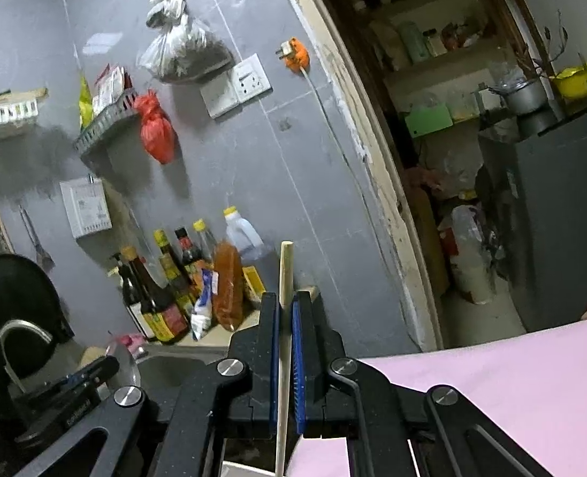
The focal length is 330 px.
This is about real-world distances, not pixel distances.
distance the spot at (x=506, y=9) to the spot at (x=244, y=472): 203.9 cm
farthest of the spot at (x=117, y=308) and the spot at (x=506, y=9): The spot at (x=506, y=9)
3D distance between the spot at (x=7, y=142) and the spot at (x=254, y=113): 70.4 cm
